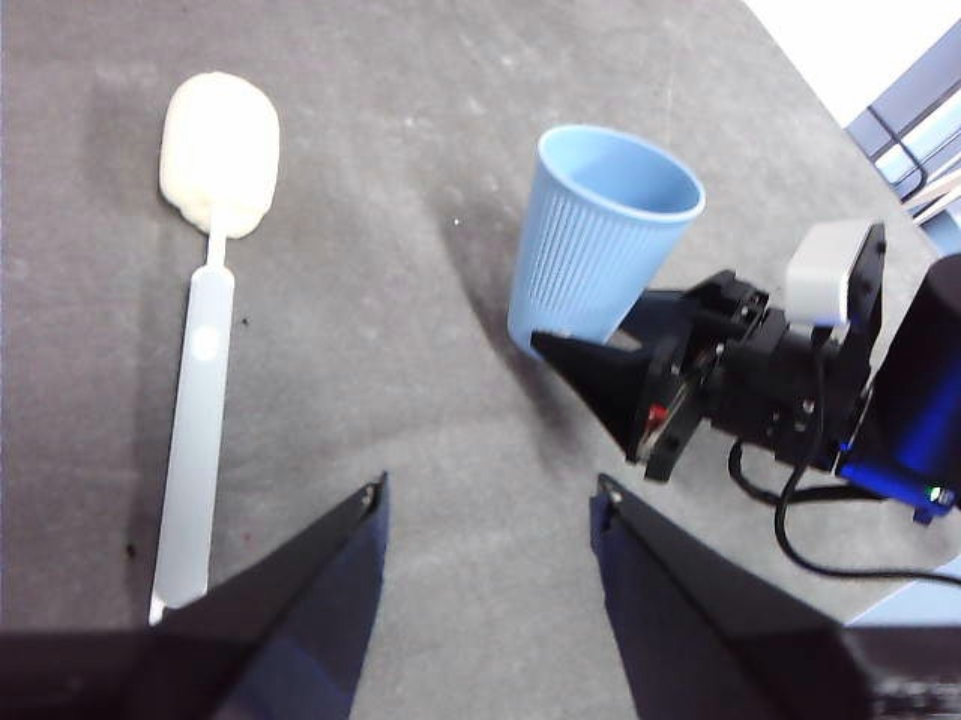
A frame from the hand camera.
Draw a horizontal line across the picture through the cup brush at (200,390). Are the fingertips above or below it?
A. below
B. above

A

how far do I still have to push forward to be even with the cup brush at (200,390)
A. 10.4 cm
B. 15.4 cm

B

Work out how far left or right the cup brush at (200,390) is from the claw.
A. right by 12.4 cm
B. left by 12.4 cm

B

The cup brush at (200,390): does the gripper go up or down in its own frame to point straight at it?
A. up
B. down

B

